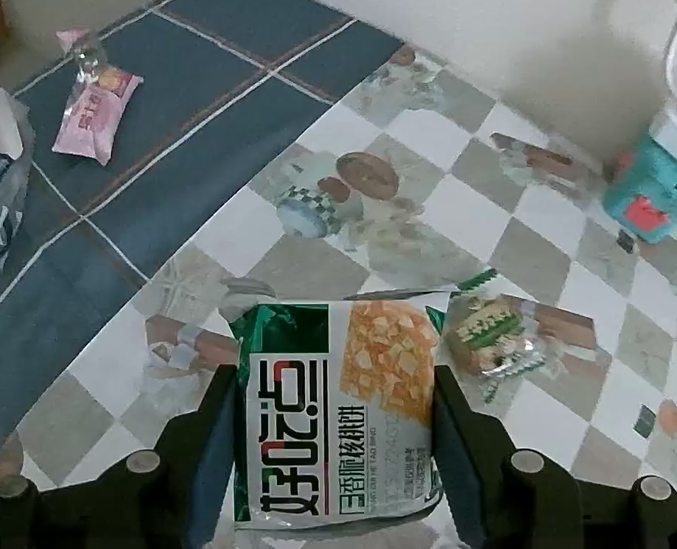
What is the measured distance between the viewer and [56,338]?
0.829ft

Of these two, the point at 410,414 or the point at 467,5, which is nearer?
the point at 410,414

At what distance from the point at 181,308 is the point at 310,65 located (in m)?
0.268

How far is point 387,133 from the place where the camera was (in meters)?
0.375

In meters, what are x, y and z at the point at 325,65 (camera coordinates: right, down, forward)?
(-0.012, -0.204, 0.409)

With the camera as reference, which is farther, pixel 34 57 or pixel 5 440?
pixel 34 57

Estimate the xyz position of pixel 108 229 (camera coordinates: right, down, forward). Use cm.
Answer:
(-16.5, -3.1, 29.4)

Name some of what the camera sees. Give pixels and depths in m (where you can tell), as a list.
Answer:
- checked tablecloth [588,344]: 0.311 m
- small clear-wrapped cookie [490,335]
- teal box [656,190]: 0.319 m
- pink snack packet [96,112]: 0.303 m

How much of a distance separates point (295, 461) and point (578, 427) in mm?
265

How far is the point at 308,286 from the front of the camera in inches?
11.79

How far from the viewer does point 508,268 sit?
33.1 centimetres

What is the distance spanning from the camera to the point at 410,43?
0.445m

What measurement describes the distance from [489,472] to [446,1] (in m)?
0.449

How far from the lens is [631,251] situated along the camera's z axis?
36.4 centimetres

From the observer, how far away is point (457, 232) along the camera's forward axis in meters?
0.339

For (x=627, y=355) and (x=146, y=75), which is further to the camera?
(x=146, y=75)

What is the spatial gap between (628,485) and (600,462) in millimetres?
37

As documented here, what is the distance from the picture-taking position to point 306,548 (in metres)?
0.224
